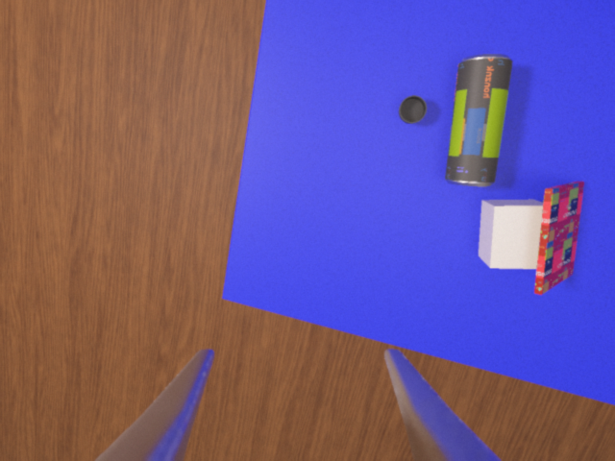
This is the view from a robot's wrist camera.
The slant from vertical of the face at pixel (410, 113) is 90 deg.
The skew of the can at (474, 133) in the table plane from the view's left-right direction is 88 deg.
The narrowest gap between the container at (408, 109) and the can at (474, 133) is 3 centimeters.
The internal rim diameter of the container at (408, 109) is 3 centimeters.
